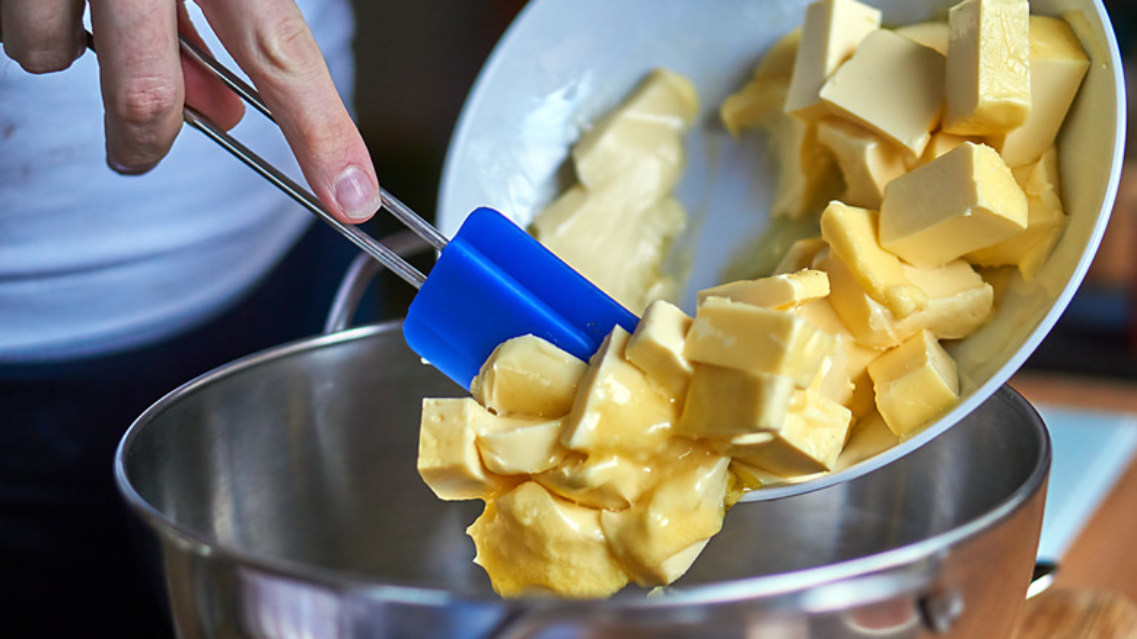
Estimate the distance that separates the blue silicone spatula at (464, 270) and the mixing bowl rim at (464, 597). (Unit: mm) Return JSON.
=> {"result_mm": 131}
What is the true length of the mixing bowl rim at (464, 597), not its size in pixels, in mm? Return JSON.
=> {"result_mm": 221}
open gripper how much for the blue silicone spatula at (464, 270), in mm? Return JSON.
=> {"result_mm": 49}
